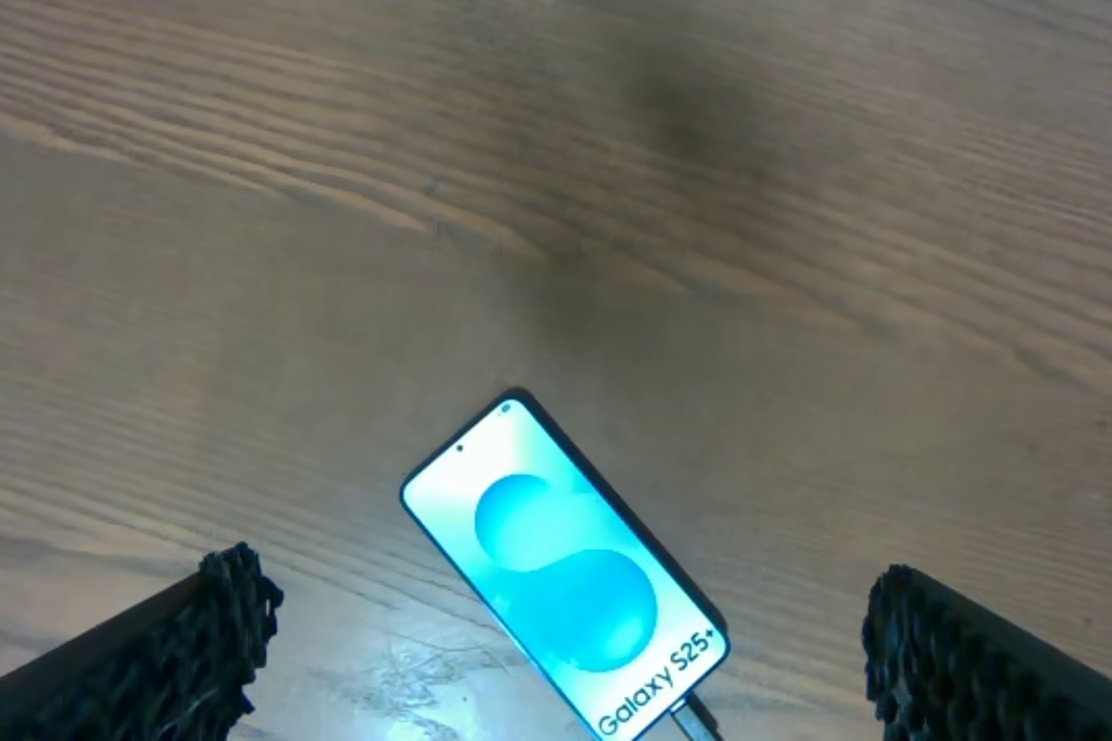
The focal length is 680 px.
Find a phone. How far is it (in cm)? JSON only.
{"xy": [596, 604], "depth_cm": 30.8}
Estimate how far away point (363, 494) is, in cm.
32.2
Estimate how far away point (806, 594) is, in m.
0.319
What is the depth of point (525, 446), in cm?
31.7
